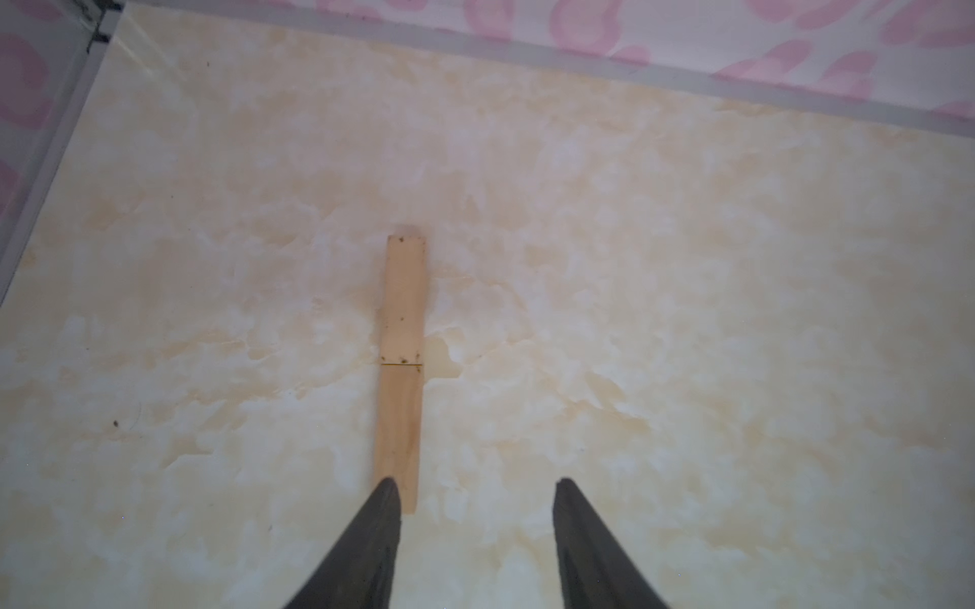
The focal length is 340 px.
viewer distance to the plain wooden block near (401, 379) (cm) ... 20.2
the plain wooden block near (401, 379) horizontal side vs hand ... left
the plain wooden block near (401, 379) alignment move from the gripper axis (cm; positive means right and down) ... [-4.5, 4.1]
